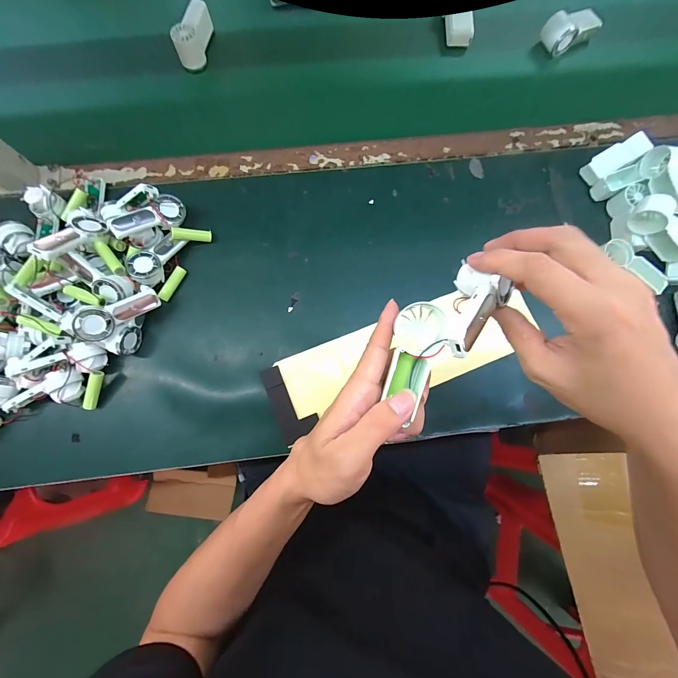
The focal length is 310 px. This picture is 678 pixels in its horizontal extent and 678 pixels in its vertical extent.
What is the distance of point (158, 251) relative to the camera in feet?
1.352

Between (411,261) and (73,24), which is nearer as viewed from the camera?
(411,261)

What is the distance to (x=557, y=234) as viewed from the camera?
7.80 inches

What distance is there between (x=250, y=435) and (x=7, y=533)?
0.803 metres

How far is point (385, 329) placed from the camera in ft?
0.799

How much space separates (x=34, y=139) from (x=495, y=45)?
0.733 metres

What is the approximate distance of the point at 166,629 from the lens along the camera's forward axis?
0.952 ft

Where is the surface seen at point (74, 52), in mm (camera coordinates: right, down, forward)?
(-366, -398, 425)

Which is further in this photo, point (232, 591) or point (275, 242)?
point (275, 242)

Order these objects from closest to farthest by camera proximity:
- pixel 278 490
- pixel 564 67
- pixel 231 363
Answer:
pixel 278 490 < pixel 231 363 < pixel 564 67

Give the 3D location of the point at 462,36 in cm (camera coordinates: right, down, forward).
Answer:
(20.3, -49.7, 50.7)

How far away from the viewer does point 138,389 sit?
0.412 metres

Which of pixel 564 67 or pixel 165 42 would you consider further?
pixel 564 67

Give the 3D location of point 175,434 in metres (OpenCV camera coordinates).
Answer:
(-0.215, 0.125, 0.406)

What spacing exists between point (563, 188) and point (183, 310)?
0.591m

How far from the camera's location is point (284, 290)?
43.4 cm

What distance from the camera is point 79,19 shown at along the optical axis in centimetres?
55.5

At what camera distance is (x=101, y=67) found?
1.484 ft

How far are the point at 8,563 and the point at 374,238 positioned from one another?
1.718m

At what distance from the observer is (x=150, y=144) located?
0.540 m

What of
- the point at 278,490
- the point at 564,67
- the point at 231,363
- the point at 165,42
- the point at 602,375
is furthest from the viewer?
the point at 564,67

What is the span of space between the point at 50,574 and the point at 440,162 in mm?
2174

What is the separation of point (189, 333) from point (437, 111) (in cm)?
59.5
